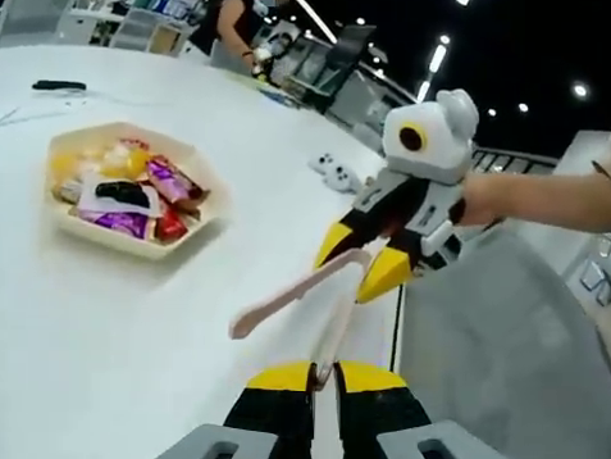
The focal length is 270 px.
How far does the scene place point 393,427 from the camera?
0.055m

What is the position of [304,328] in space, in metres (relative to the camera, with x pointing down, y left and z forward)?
(0.093, 0.002, 0.242)

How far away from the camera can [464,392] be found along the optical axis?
0.220m

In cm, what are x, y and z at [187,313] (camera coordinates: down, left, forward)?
(6.3, 9.1, 18.7)

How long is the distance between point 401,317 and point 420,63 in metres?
5.304

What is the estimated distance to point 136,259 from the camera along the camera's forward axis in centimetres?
19.3

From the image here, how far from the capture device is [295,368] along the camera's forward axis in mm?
94

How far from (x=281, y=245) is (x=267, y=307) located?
19.1 cm

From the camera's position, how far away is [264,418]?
0.062 meters

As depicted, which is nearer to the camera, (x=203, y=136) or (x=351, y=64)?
(x=203, y=136)

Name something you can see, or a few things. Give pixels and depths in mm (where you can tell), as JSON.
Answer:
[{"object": "beige hexagonal tray", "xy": [133, 189], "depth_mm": 202}, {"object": "white table", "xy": [59, 355]}, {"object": "grey chair", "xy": [506, 344], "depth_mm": 234}]

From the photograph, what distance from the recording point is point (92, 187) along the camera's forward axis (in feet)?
0.576

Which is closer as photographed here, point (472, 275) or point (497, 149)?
point (472, 275)

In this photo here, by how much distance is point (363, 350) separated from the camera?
25.8 centimetres

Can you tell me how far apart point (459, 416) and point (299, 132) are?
35.59 inches

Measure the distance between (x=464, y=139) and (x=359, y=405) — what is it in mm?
220

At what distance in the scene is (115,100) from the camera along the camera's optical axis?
1.205 ft

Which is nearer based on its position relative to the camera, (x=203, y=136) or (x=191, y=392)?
(x=191, y=392)
